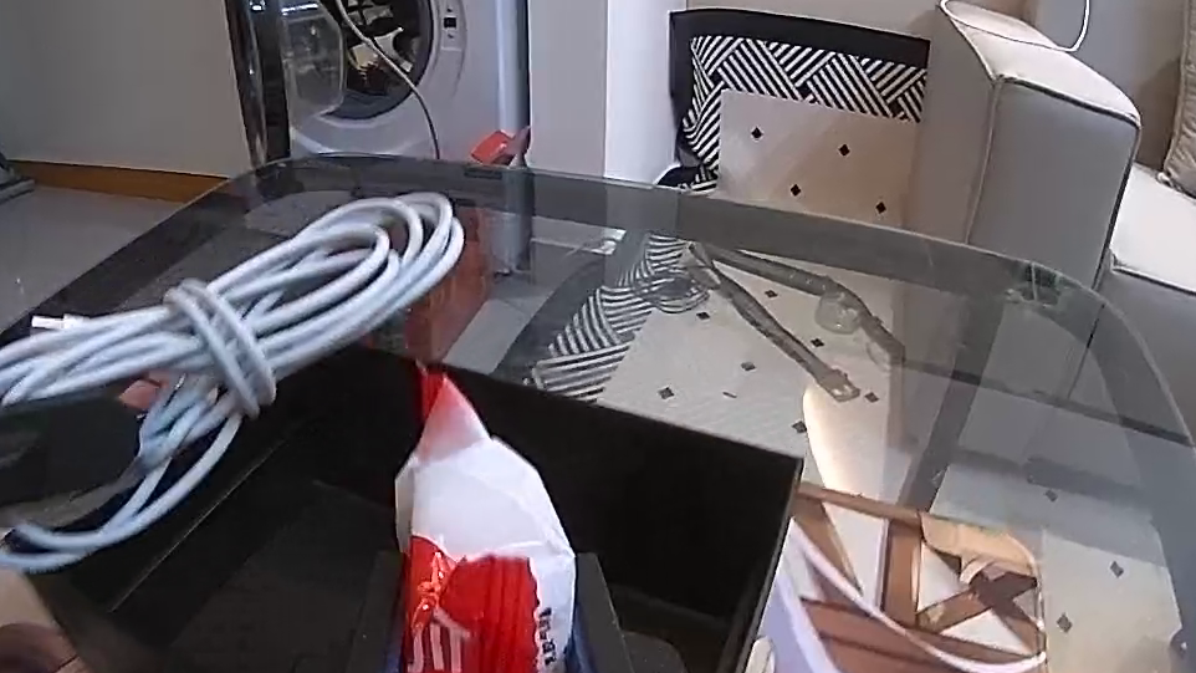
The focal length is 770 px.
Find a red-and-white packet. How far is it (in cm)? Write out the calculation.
Pixel: (492, 567)
Opposite edges: (404, 636), (570, 628)
Span in pixels = sqrt((570 - 404)**2 + (636 - 628)**2) = 166 px
True span ~ 2.3 cm
Depth = focal length * true span / span in pixels = 770 * 2.3 / 166 = 10.7 cm
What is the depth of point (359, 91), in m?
1.208
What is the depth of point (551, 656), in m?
0.101
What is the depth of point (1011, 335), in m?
0.408
